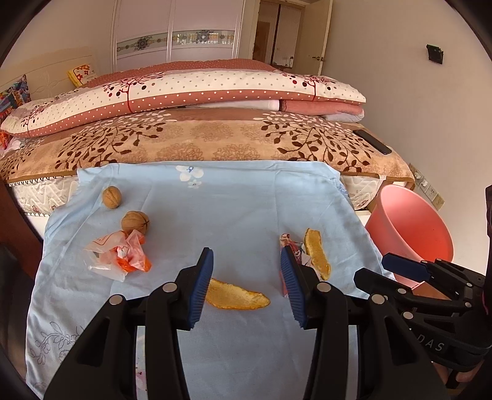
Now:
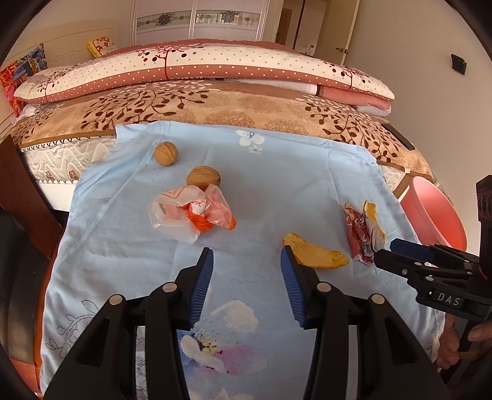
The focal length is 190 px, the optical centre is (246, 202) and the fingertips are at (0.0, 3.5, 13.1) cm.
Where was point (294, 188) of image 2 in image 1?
[227, 222]
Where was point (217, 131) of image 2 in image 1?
[159, 169]
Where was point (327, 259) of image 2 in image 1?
[244, 300]
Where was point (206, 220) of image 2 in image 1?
[128, 263]
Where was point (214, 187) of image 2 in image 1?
[135, 232]
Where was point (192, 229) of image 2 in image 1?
[120, 270]
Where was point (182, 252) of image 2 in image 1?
[116, 289]
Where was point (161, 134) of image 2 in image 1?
[111, 177]
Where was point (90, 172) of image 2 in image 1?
[54, 217]
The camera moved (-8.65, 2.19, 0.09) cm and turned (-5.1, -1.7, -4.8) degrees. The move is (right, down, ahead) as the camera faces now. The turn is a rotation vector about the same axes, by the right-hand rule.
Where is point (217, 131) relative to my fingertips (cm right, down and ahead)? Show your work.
In image 1: (159, 169)
Lens distortion: too large to triangulate
Estimated depth ≈ 29.2 cm
Right of the camera ≈ -4.7 cm
Down from the camera ≈ -11.6 cm
Offset = (right, down, depth) - fingertips = (-4.7, -11.6, 29.2) - (0.0, 3.5, 13.1) = (-4.7, -15.1, 16.1) cm
Between the fingers? no
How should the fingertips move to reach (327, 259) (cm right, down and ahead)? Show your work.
In image 1: (244, 300)
Lens distortion: too large to triangulate
Estimated depth ≈ 17.4 cm
Right of the camera ≈ 8.2 cm
Down from the camera ≈ 5.7 cm
Offset = (right, down, depth) - fingertips = (8.2, 5.7, 17.4) - (0.0, 3.5, 13.1) = (8.2, 2.2, 4.3) cm
Between the fingers? no
